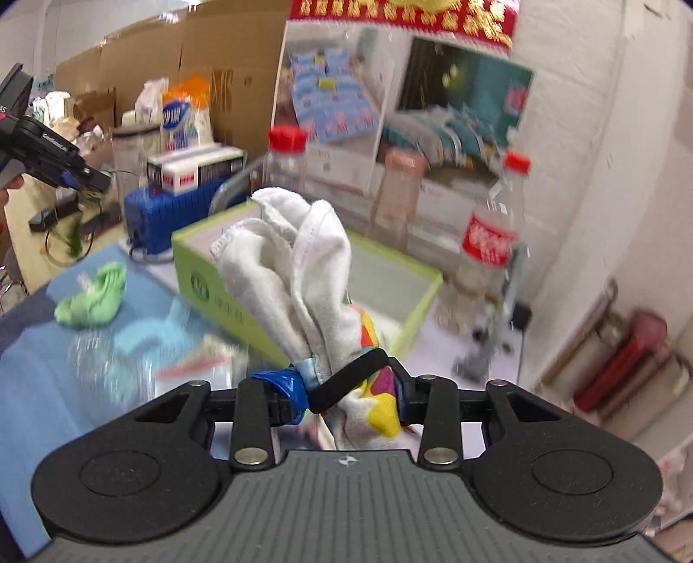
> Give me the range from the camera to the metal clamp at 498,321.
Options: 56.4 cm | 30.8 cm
30.8 cm
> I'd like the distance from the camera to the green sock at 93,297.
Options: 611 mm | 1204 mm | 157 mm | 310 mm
310 mm
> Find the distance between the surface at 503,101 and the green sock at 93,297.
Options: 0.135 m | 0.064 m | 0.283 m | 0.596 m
0.596 m
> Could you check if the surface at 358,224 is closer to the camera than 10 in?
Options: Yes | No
No
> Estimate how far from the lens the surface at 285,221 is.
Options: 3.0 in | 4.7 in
4.7 in
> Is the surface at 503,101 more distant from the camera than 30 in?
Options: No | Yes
No
